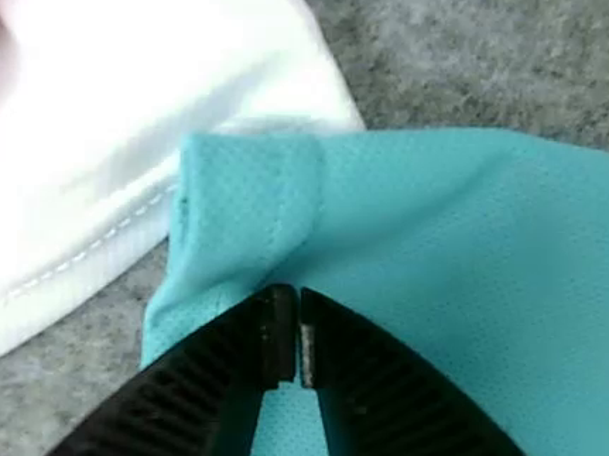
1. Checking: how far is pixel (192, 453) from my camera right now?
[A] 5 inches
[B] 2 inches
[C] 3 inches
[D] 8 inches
C
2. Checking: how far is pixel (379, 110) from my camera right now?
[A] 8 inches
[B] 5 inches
B
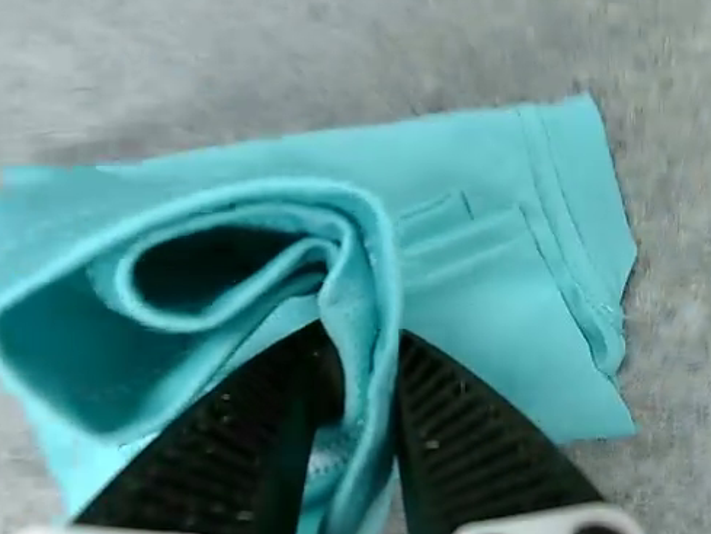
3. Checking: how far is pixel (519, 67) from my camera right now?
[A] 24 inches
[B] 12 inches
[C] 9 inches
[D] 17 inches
C
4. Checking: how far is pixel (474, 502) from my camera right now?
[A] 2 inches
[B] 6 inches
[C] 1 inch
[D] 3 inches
D
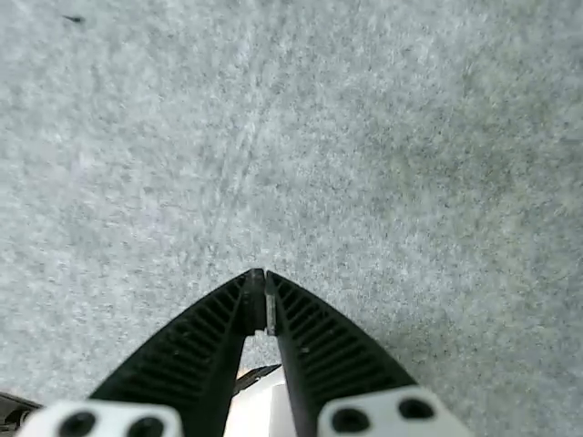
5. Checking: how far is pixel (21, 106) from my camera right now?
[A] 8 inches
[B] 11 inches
A
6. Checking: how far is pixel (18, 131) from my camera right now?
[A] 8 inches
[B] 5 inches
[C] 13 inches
A
